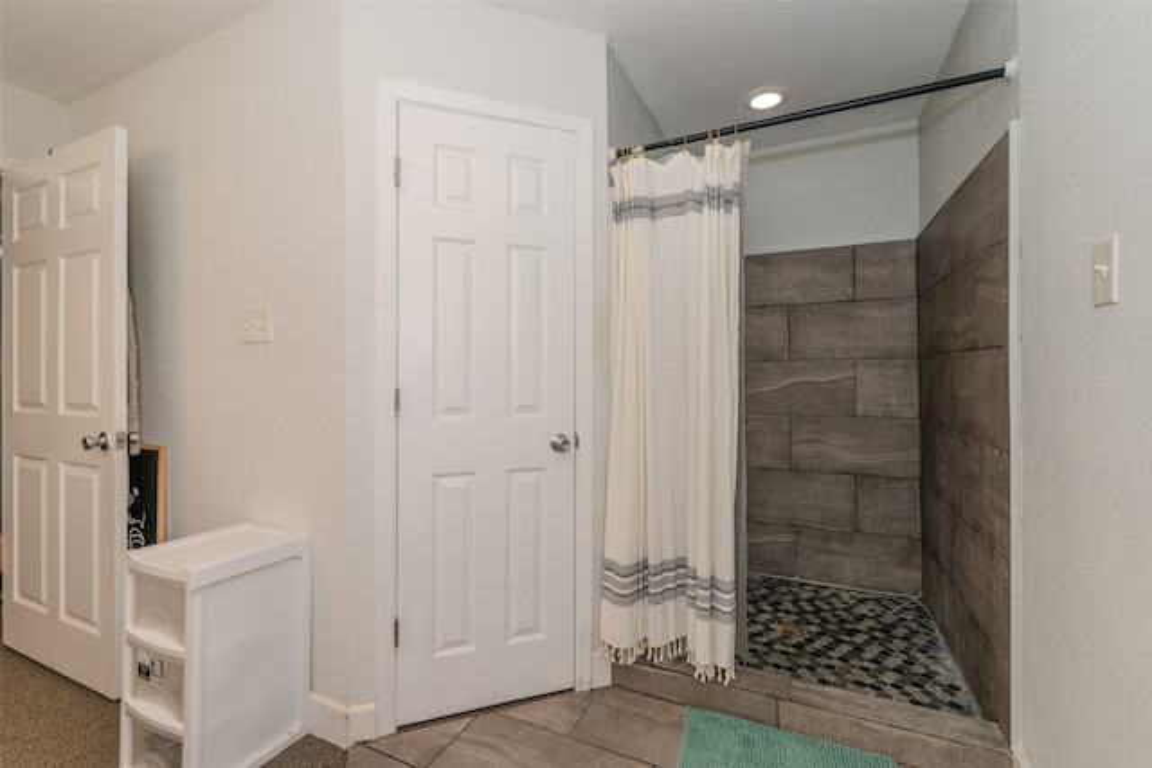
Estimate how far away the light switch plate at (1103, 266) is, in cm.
101.5
